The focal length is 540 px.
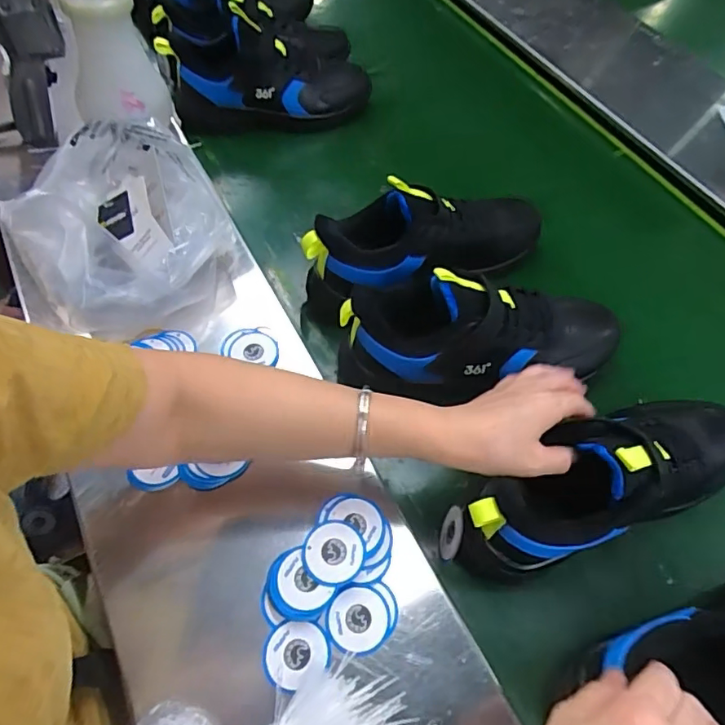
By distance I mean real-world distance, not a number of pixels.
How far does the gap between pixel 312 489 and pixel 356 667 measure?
0.16 metres

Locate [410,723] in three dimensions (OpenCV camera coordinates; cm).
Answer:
(3.4, 25.5, 38.5)

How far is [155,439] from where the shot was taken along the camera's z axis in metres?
0.38

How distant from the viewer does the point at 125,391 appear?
333mm

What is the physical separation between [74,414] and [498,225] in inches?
18.77

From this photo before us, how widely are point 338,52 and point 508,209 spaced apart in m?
0.37

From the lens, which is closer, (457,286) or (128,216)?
(457,286)

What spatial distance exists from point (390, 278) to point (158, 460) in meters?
0.28

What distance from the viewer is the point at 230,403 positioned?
0.39 meters

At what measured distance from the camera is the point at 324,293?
0.56 metres

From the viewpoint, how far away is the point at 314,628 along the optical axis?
1.355 feet

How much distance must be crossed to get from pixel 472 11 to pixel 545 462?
835 mm

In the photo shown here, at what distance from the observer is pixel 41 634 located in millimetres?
281

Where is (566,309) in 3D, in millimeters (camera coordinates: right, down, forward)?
(213, -56, 558)

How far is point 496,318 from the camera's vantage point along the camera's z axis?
48.9cm

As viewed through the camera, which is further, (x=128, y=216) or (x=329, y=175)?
(x=329, y=175)

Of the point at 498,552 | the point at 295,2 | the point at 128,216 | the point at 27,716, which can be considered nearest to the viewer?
the point at 27,716

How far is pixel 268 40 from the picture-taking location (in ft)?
2.27

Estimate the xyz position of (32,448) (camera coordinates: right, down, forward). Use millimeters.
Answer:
(-170, 44, 279)

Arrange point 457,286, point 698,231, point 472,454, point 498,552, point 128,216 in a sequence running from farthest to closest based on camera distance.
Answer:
1. point 698,231
2. point 128,216
3. point 457,286
4. point 498,552
5. point 472,454

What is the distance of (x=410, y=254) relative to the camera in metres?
0.54

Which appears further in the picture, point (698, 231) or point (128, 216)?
point (698, 231)

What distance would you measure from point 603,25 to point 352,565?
2.925ft
